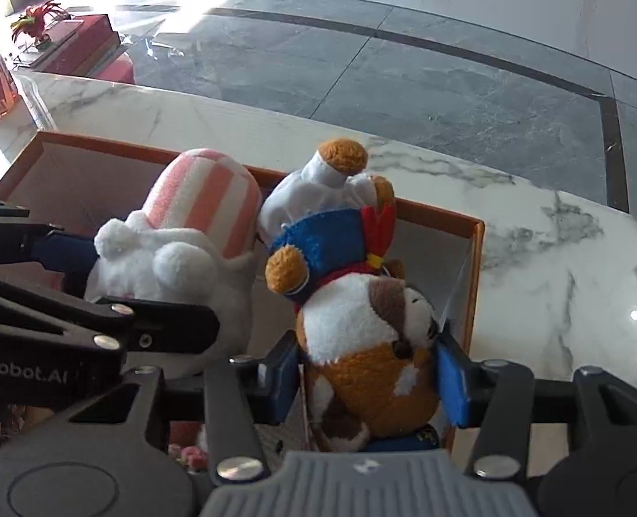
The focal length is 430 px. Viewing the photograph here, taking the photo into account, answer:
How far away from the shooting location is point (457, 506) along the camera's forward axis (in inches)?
1.91

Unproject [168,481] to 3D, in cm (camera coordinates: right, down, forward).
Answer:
(-2.3, 3.3, 5.6)

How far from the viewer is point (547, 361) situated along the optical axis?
27.0 centimetres

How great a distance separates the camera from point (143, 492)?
0.05 m

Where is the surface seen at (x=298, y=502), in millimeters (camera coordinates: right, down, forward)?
(-4, 33, 52)

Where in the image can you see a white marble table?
[552, 243]

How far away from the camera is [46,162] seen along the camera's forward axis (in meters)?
0.28

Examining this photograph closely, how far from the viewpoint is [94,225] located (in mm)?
330

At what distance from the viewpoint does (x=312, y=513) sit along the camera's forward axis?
50 mm

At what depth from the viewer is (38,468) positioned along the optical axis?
54 millimetres

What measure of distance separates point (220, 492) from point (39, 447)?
1.39 inches

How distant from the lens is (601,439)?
2.20 inches

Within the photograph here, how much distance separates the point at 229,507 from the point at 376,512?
0.064 feet

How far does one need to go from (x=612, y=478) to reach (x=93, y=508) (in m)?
0.07
